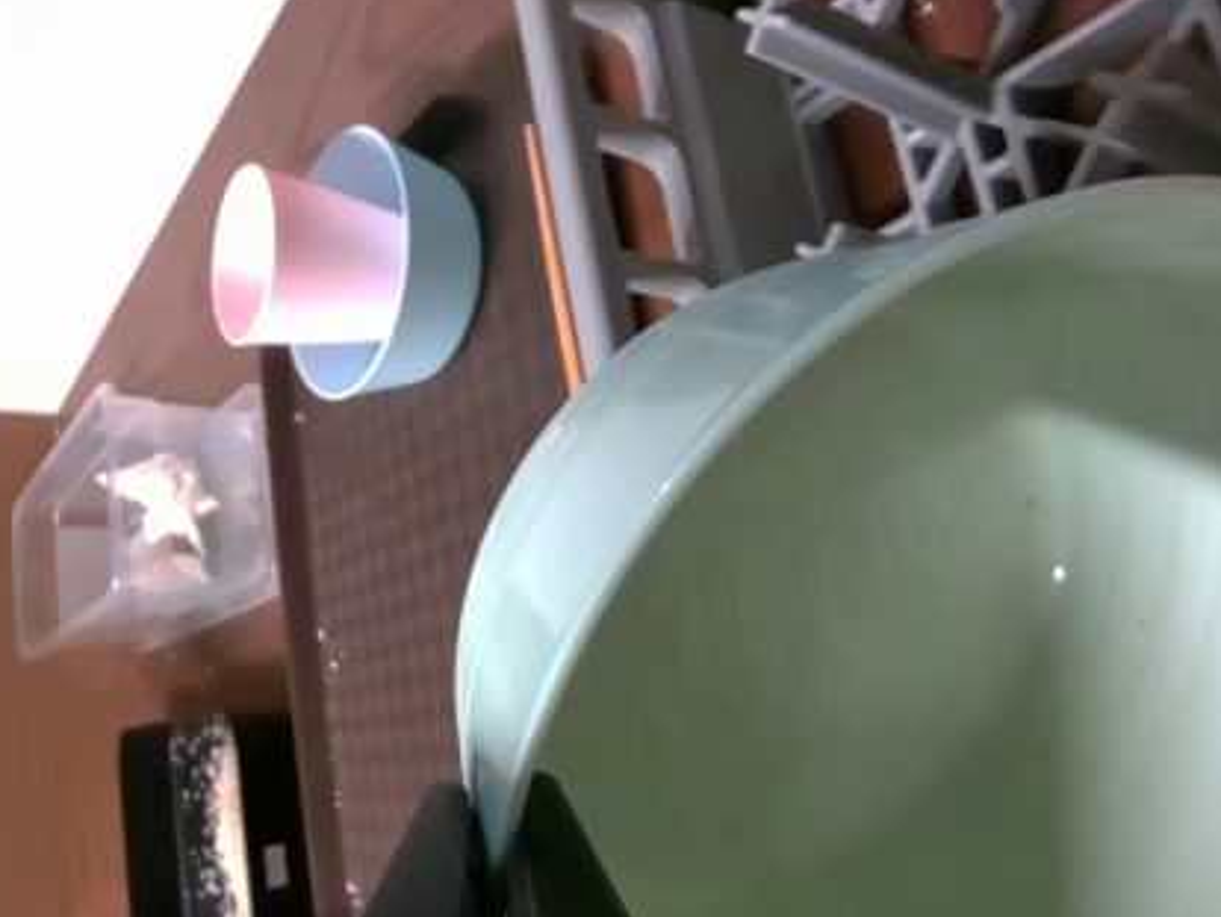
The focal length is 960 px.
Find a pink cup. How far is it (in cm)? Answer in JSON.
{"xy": [311, 246], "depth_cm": 39.5}
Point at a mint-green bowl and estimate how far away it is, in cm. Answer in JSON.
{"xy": [945, 632], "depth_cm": 15.4}
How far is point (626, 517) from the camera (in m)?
0.082
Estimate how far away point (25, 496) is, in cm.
78.1
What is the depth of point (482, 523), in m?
0.419
